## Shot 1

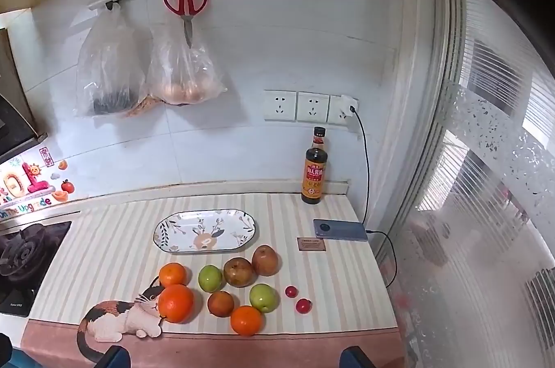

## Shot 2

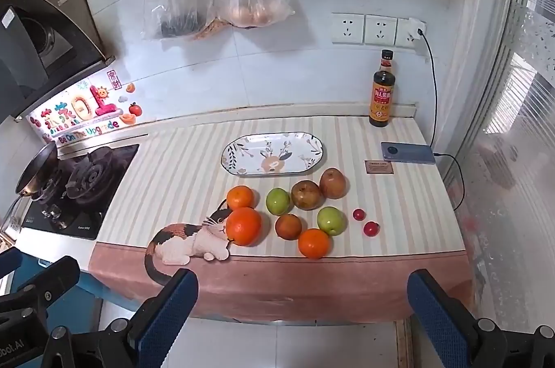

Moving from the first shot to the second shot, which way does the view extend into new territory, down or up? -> Down.
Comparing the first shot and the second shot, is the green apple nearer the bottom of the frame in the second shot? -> No.
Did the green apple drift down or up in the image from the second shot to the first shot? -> Down.
